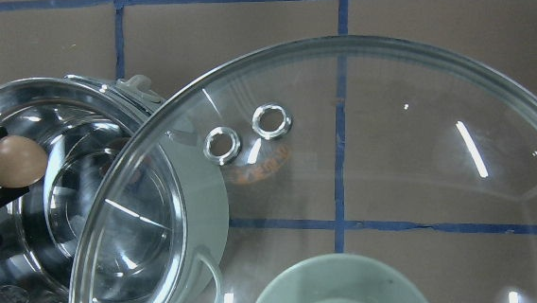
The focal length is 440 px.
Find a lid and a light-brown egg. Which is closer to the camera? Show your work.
Lid: pixel (398, 183), depth ≈ 45.9 cm
Light-brown egg: pixel (24, 160), depth ≈ 38.6 cm
Compare the depths: 38.6 < 45.9
Closer to the camera: light-brown egg
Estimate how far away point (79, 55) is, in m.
0.482
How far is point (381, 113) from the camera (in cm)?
45.5
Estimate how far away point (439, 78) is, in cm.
18.9
